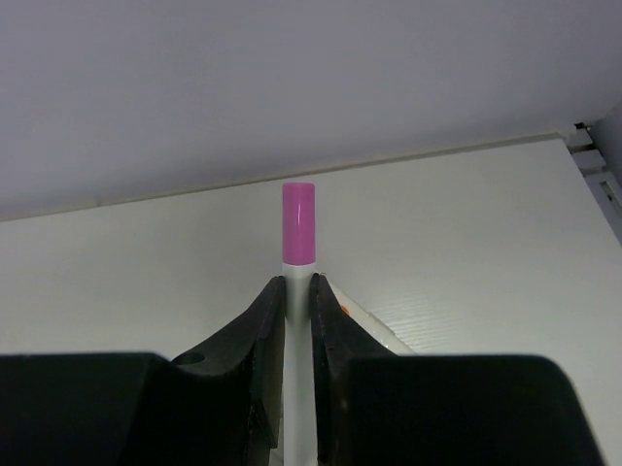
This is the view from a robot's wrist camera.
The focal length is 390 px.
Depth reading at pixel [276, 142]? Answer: 36.0 centimetres.
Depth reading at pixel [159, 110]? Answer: 29.8 centimetres.
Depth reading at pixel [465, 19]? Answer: 27.1 centimetres.
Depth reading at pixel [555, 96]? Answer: 36.7 centimetres.
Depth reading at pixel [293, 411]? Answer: 15.4 centimetres.
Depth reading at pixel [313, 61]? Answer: 28.2 centimetres.
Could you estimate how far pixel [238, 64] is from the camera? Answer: 27.4 centimetres.
